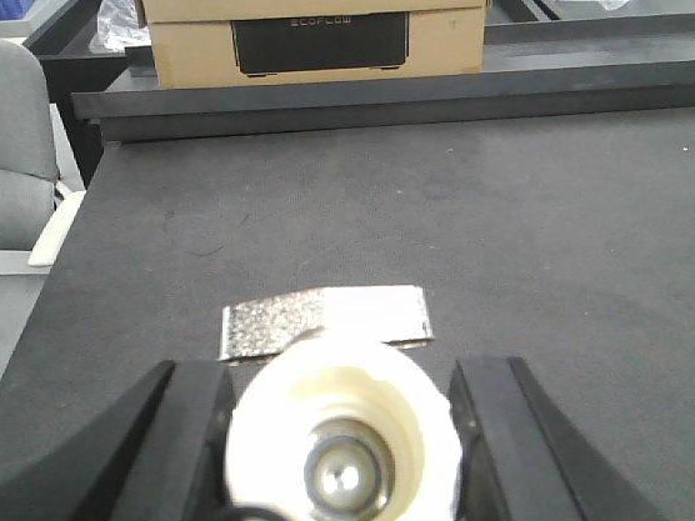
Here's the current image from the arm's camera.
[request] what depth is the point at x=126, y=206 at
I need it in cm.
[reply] 79.0cm
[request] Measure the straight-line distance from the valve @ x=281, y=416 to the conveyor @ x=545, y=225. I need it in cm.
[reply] 68.4cm
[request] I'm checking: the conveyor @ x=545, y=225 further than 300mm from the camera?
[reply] yep
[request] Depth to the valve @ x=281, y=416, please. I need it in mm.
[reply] 103mm
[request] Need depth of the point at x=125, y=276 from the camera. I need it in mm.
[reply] 685mm
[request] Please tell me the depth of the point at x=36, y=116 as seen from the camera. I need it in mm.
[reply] 1073mm
